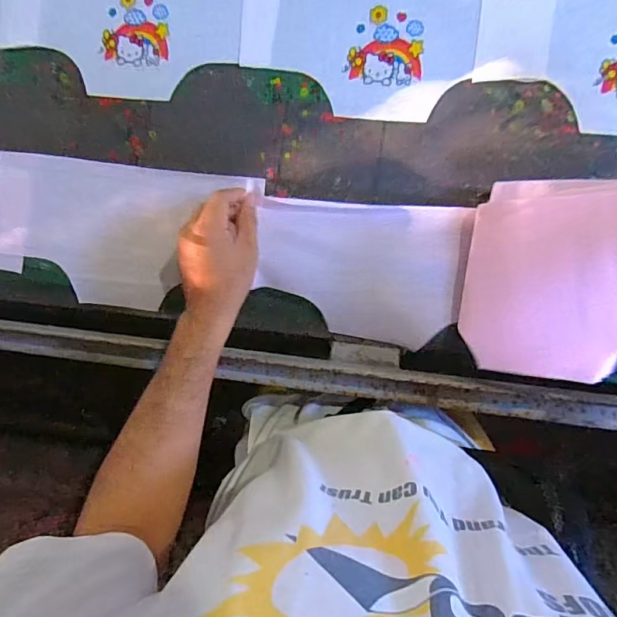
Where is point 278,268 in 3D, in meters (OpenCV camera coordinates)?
(-0.036, -0.044, 0.498)

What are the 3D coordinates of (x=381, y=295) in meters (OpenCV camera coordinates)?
(0.078, -0.015, 0.510)

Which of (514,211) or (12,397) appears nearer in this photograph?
(514,211)

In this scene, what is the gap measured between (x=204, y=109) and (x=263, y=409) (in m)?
0.38

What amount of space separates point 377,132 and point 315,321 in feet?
0.72

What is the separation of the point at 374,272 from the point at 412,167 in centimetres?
12.2

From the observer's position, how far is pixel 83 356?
53.1cm

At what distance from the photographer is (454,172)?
1.656 ft

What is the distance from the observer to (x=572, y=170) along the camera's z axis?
50.2 centimetres

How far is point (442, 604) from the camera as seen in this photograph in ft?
0.81

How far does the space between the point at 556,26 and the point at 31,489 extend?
1206mm

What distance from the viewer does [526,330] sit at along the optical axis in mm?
452

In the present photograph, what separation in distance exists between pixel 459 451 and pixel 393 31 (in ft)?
1.46

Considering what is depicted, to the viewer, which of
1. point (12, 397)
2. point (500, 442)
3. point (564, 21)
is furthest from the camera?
point (12, 397)

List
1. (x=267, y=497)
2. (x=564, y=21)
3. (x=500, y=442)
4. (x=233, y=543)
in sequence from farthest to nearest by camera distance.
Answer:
(x=500, y=442)
(x=564, y=21)
(x=267, y=497)
(x=233, y=543)

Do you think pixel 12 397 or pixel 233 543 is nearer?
pixel 233 543

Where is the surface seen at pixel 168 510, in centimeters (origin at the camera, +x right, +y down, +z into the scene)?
(-13.3, 19.0, 41.4)

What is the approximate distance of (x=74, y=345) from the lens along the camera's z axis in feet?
1.73

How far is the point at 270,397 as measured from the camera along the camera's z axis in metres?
0.62

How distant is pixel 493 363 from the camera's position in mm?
479

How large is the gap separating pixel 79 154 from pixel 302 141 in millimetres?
263

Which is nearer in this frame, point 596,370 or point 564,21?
point 596,370

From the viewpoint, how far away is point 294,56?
0.49 metres
